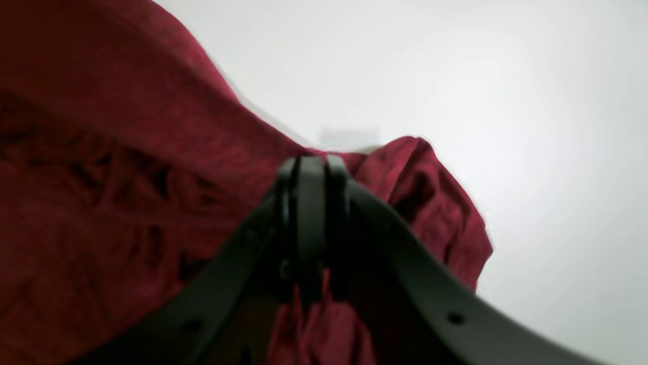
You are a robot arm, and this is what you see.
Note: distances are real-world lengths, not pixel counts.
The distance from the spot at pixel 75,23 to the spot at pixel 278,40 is 10.6 centimeters.
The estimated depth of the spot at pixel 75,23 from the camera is 17.7 centimeters.
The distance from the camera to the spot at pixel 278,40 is 21.3 centimeters.
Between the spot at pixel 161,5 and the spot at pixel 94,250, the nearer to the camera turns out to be the spot at pixel 94,250.
